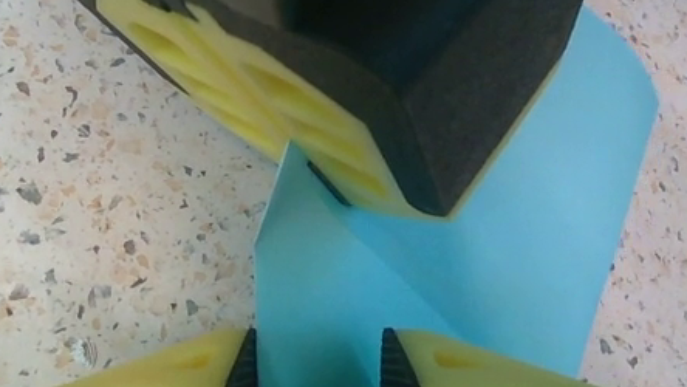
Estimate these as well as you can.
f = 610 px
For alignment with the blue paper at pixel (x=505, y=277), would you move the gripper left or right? Right, as far as I can tell.
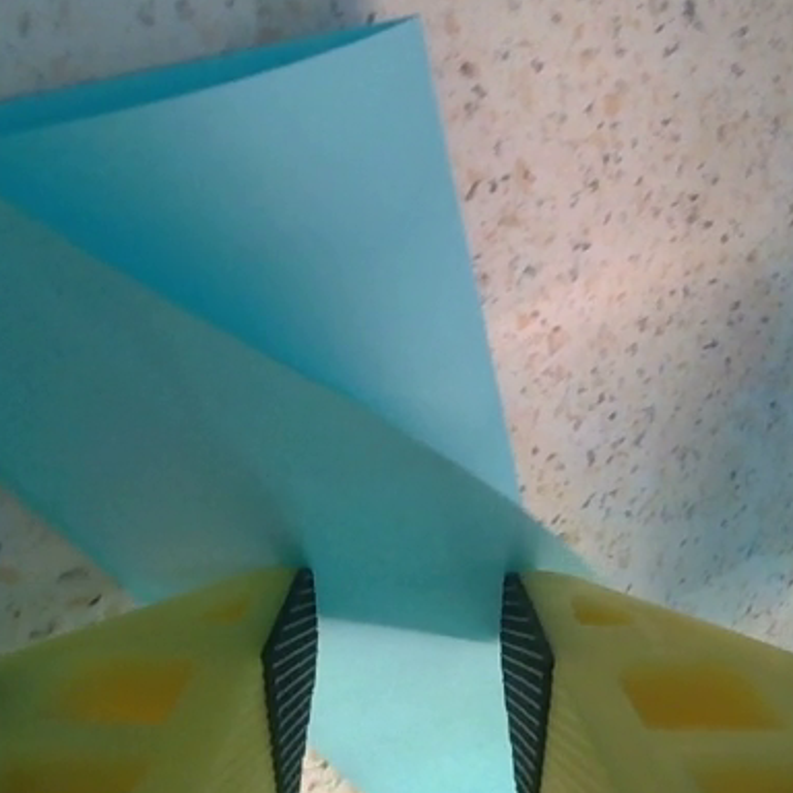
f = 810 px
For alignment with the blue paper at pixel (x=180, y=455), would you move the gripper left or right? Left, as far as I can tell.
